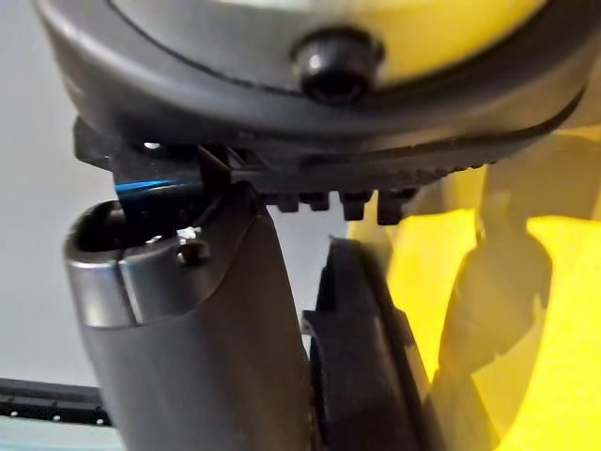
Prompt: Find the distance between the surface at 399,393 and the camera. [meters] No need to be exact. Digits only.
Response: 0.11

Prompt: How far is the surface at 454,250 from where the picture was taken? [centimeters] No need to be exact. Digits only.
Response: 11

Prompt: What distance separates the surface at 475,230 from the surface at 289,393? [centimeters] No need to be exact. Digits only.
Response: 8

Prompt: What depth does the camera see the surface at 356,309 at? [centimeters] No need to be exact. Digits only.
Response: 14

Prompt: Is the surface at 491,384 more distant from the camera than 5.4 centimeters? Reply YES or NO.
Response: YES

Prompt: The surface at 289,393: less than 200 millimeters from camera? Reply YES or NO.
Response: YES

